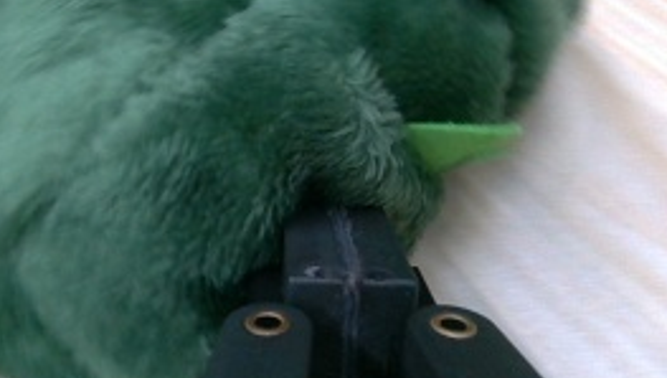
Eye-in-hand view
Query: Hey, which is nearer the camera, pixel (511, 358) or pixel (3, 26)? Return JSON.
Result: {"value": "pixel (511, 358)"}
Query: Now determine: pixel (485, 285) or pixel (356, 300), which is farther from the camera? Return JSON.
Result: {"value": "pixel (485, 285)"}
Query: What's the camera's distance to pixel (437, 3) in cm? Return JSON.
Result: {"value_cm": 9.7}
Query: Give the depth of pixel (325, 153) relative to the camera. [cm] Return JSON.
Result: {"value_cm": 9.0}
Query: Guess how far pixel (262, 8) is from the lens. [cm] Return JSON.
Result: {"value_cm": 8.7}
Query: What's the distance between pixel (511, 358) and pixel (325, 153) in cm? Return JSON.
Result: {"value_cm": 4.1}
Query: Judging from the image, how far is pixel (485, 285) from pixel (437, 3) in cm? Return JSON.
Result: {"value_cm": 6.4}
